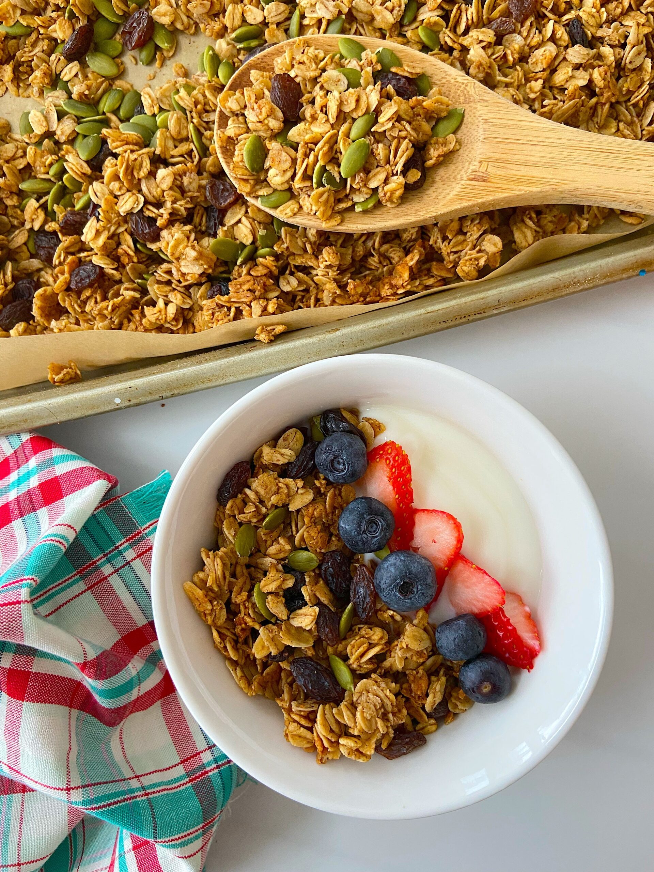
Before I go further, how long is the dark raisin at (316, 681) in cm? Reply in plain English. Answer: Physically, the dark raisin at (316, 681) is about 1.8 cm in length.
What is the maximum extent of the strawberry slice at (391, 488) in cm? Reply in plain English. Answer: In real life, the strawberry slice at (391, 488) is about 3.2 cm long.
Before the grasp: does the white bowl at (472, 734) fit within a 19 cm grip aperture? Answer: yes
